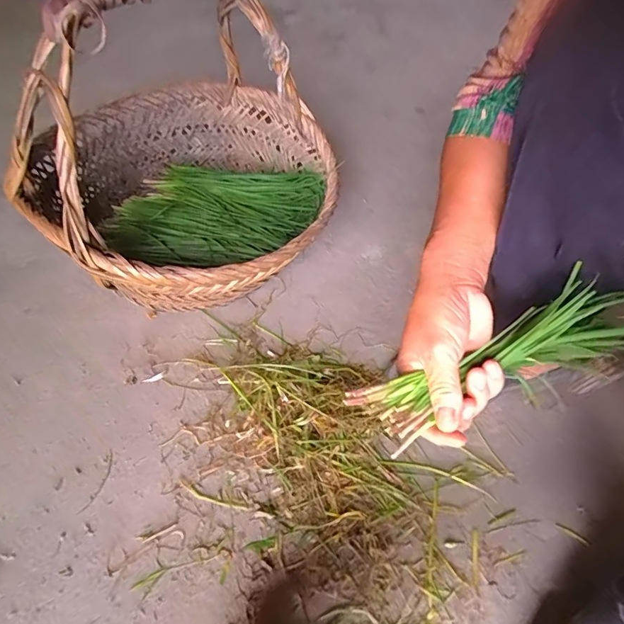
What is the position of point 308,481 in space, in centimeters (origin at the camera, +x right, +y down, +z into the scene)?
(-0.5, 18.9, 47.7)

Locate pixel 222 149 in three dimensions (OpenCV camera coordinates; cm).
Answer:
(-17.0, -30.8, 78.3)

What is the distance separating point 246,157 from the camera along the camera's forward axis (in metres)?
0.772

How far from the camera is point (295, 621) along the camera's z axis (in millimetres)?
411

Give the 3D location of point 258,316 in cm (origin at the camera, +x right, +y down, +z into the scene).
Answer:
(-8.1, 0.6, 62.5)

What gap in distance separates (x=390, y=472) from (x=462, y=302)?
25.2cm

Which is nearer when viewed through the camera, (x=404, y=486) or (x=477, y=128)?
(x=477, y=128)

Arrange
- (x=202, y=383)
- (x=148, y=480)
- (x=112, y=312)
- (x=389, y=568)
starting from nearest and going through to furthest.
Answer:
(x=389, y=568) → (x=148, y=480) → (x=202, y=383) → (x=112, y=312)

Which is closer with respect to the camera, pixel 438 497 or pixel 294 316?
pixel 438 497

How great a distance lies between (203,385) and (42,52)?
0.407m

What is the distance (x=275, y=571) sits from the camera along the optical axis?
0.434 meters

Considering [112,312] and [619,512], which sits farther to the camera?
[112,312]

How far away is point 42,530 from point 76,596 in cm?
8.1

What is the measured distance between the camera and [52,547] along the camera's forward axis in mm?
438

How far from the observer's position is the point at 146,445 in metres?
0.506

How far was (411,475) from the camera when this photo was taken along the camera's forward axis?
1.617 ft

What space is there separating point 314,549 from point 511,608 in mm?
196

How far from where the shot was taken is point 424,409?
320mm

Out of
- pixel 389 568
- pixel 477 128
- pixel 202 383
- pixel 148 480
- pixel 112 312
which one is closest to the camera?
pixel 477 128

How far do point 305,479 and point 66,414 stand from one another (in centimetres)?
31.3

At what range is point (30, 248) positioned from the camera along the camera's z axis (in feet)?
2.262

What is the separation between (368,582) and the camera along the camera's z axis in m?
0.430

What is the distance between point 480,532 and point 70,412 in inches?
19.74
